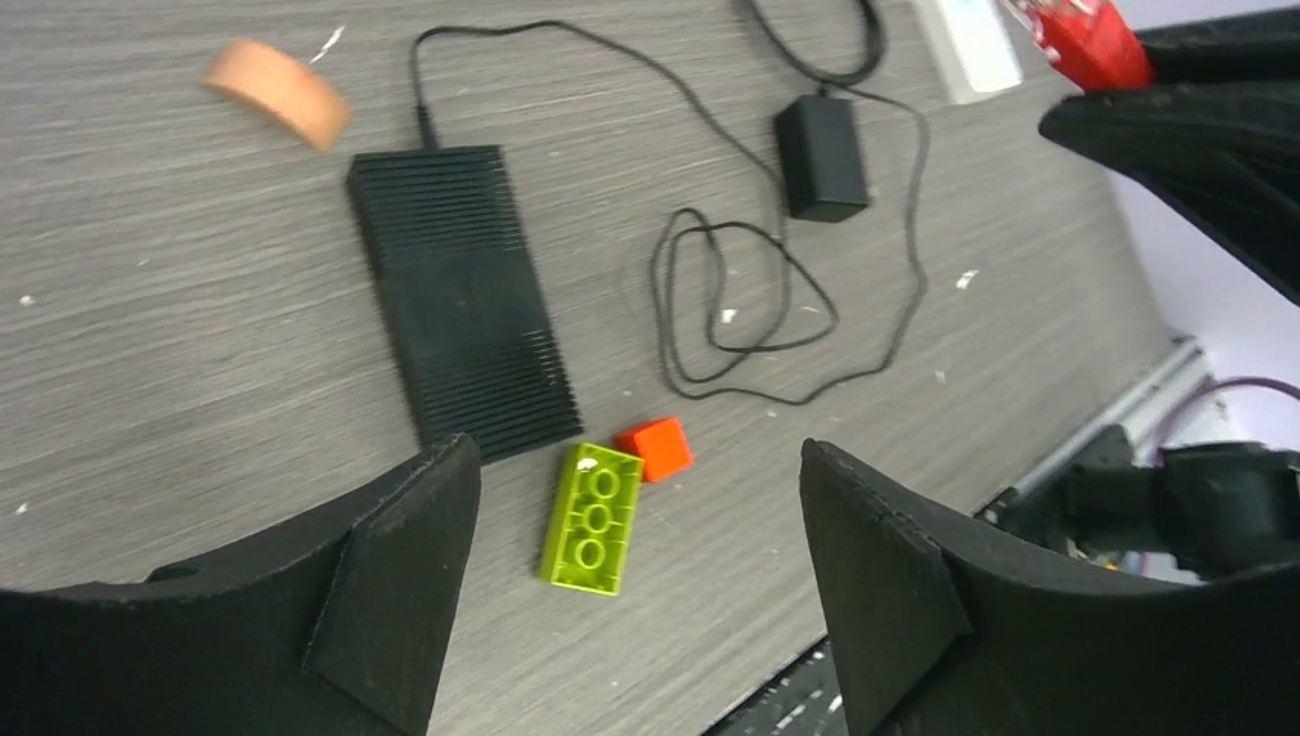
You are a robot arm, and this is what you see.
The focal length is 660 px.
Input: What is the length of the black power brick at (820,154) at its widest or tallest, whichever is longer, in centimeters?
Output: around 7.7 centimeters
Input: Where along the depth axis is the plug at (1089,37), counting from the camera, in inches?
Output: Close to 5.5 inches.
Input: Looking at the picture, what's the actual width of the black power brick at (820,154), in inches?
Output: I'd estimate 2.0 inches.
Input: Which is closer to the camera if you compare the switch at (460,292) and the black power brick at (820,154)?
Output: Going with the switch.
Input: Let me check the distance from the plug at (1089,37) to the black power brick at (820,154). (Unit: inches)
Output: ~10.5 inches
